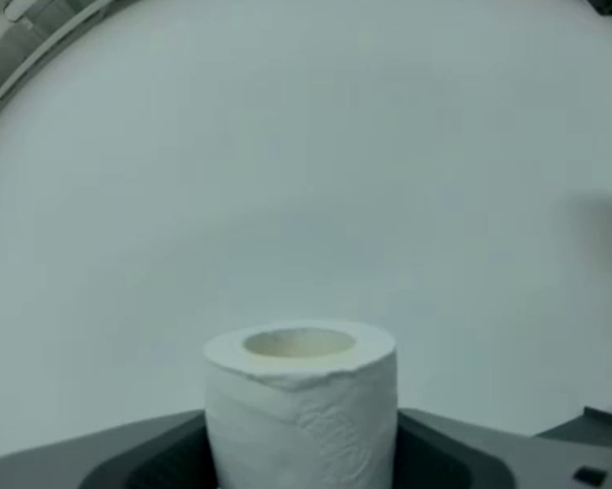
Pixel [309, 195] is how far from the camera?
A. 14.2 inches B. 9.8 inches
B. 9.8 inches
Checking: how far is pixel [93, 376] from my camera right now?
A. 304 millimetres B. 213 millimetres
B. 213 millimetres
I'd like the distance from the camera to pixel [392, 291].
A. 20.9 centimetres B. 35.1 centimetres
A. 20.9 centimetres
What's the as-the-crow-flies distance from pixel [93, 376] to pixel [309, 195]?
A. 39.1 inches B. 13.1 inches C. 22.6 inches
B. 13.1 inches
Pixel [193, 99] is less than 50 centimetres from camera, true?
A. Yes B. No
A. Yes
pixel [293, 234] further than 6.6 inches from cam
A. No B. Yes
B. Yes
